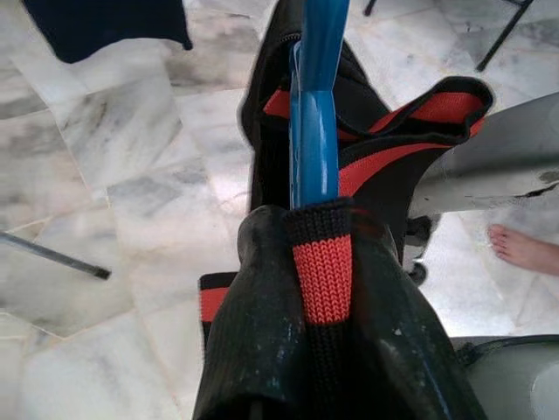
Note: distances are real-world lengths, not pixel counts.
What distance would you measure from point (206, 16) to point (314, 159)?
1.294 meters

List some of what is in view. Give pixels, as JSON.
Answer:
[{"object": "blue hanger", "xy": [314, 131]}]

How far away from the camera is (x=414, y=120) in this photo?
0.117m

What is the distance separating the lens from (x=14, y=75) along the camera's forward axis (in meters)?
1.053

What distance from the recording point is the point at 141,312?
84.3cm

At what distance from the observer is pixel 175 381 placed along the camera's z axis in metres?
0.797

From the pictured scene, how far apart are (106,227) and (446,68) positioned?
1.150 meters

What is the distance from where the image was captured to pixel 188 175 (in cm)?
97.1

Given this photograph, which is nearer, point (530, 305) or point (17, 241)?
point (17, 241)

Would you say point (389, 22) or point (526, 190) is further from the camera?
point (389, 22)

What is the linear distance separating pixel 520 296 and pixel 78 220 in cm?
116.6

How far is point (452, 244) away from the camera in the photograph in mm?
944

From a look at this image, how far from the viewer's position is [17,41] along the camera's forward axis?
1.094 m

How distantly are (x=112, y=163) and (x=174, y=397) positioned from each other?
62.4 centimetres

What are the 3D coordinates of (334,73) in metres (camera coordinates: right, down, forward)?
(0.011, -0.030, 0.077)

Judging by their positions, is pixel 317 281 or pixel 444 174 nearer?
pixel 317 281

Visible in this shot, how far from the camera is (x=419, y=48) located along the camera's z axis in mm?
1180

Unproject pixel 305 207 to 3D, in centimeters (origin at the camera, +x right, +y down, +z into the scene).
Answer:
(0.4, 0.0, 6.4)
